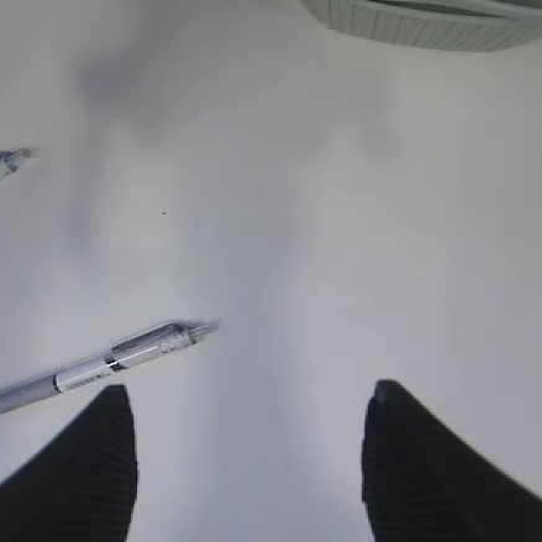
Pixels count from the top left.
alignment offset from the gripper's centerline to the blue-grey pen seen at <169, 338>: 1.5 in to the left and 4.1 in down.
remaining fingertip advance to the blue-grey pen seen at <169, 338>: 7.8 in.
